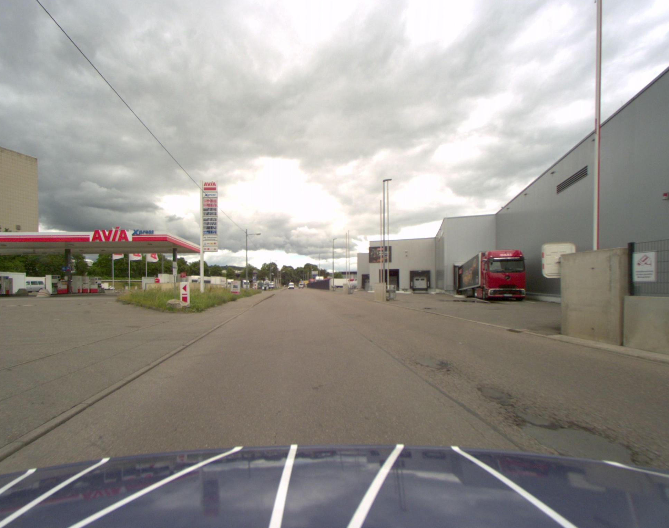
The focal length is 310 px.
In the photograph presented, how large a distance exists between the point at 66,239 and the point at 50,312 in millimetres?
13835

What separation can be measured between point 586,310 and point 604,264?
1144 millimetres

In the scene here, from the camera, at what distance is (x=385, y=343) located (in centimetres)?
815

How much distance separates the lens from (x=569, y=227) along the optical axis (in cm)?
2238

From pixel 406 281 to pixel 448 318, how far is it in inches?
1855

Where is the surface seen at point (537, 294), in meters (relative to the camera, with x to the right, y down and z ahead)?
(14.70, 2.37, 25.34)

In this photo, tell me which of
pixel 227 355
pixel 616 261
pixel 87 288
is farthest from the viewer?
pixel 87 288

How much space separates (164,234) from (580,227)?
2883 cm

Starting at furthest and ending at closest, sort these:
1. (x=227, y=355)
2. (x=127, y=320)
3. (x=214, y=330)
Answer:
(x=127, y=320), (x=214, y=330), (x=227, y=355)

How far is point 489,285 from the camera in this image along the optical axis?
25104 millimetres

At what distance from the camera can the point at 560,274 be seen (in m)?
8.95

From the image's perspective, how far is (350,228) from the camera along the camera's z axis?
137 ft

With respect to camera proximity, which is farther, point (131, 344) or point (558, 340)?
point (558, 340)

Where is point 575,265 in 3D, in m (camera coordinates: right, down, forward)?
(5.75, 0.08, 8.52)

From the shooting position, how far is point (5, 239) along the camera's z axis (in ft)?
75.0

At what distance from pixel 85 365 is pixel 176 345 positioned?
8.07 ft

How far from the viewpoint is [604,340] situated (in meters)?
7.67

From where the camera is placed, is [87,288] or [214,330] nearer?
[214,330]

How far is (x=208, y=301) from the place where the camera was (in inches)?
692

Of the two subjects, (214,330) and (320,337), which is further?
(214,330)

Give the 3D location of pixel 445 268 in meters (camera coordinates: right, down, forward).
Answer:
(13.28, 0.66, 41.27)

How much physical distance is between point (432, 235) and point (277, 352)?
181ft

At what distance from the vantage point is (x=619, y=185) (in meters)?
17.5
